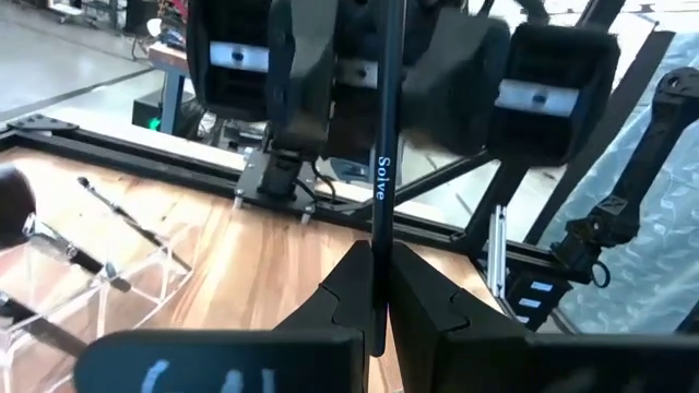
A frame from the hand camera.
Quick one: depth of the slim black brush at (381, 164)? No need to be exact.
0.09 meters
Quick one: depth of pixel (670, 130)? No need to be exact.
0.67 meters
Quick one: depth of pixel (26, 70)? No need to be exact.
2.57 meters
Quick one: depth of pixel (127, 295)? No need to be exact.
0.33 meters
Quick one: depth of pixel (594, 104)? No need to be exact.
0.15 meters
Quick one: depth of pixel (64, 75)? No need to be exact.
2.73 meters
